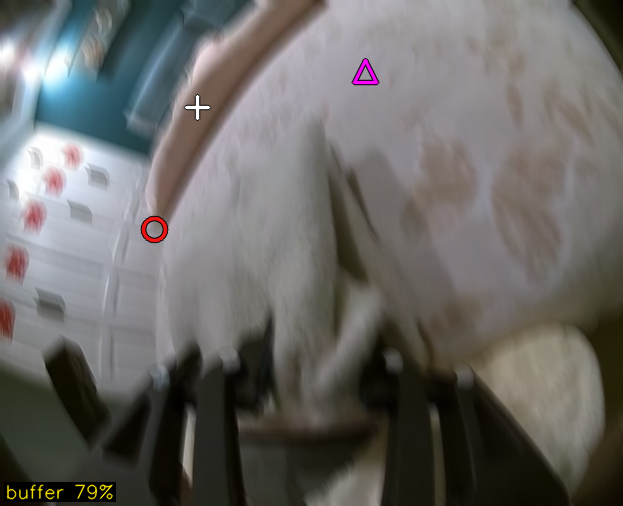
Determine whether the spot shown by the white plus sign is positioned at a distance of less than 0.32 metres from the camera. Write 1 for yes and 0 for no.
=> 0
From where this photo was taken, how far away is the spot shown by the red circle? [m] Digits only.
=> 1.691
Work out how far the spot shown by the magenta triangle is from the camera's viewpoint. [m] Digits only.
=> 0.227
